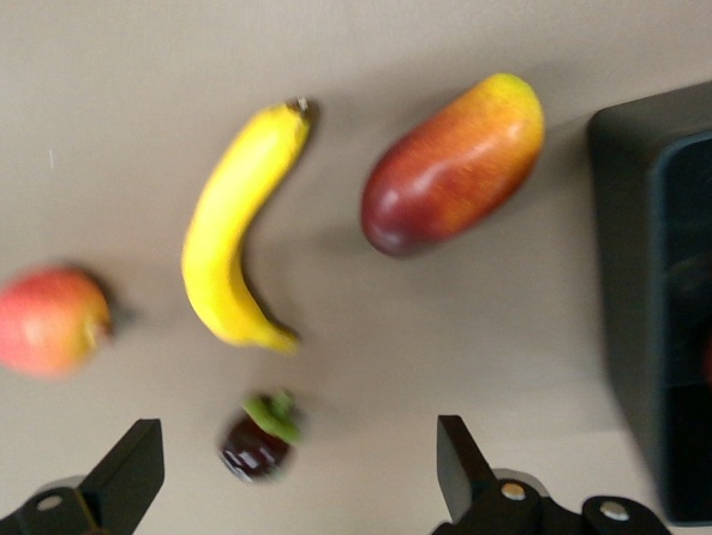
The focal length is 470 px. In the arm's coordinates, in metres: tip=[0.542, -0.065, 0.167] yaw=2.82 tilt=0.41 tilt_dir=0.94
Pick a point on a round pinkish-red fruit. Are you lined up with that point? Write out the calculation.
Round pinkish-red fruit: pixel (46, 320)
Spot straight below the gripper: (348, 223)
Error right in the image ≈ -0.205 m
Error up in the image ≈ -0.053 m
Image right, in the arm's axes = (cos(yaw), sin(yaw)) = (cos(2.82), sin(2.82)) = (-0.949, 0.316)
Image up, in the arm's axes = (-sin(yaw), cos(yaw)) = (-0.316, -0.949)
Move = error right × image right + error up × image up = -0.205 × (-0.949, 0.316) + (-0.053) × (-0.316, -0.949) = (0.211, -0.014) m
Goal = tip + move = (0.542, -0.065) + (0.211, -0.014) = (0.753, -0.079) m
Length of the move = √(0.211² + (-0.014)²) = 0.211 m
Lined up (within 0.02 m)? 0.211 ≥ 0.02, so no
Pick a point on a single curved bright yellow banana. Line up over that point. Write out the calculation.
Single curved bright yellow banana: pixel (233, 229)
Spot straight below the gripper: (348, 223)
Error right in the image ≈ -0.071 m
Error up in the image ≈ 0.009 m
Image right, in the arm's axes = (cos(yaw), sin(yaw)) = (cos(2.82), sin(2.82)) = (-0.949, 0.316)
Image up, in the arm's axes = (-sin(yaw), cos(yaw)) = (-0.316, -0.949)
Move = error right × image right + error up × image up = -0.071 × (-0.949, 0.316) + 0.009 × (-0.316, -0.949) = (0.065, -0.031) m
Goal = tip + move = (0.542, -0.065) + (0.065, -0.031) = (0.607, -0.096) m
Length of the move = √(0.065² + (-0.031)²) = 0.072 m
Lined up to begin with (within 0.02 m)? 0.072 ≥ 0.02, so no
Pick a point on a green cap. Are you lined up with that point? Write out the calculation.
Green cap: pixel (269, 417)
Spot straight below the gripper: (348, 223)
Error right in the image ≈ -0.064 m
Error up in the image ≈ -0.163 m
Image right, in the arm's axes = (cos(yaw), sin(yaw)) = (cos(2.82), sin(2.82)) = (-0.949, 0.316)
Image up, in the arm's axes = (-sin(yaw), cos(yaw)) = (-0.316, -0.949)
Move = error right × image right + error up × image up = -0.064 × (-0.949, 0.316) + (-0.163) × (-0.316, -0.949) = (0.112, 0.134) m
Goal = tip + move = (0.542, -0.065) + (0.112, 0.134) = (0.654, 0.069) m
Length of the move = √(0.112² + 0.134²) = 0.175 m
Lined up (within 0.02 m)? 0.175 ≥ 0.02, so no
